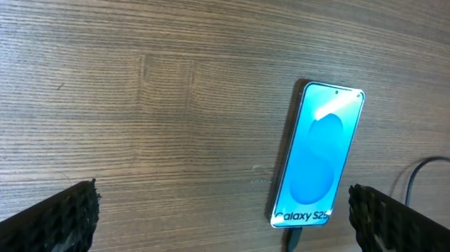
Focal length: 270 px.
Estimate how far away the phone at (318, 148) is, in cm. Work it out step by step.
Physical size ≈ 14.4 cm
Edges: (300, 226), (334, 85)
Size in pixels = sqrt((334 - 300)^2 + (226 - 85)^2) = 145 px
Depth = focal length * physical size / size in pixels = 270 * 14.4 / 145 = 26.8 cm
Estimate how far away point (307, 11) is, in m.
0.231
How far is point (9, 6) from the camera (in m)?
0.163
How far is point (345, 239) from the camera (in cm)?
31.3
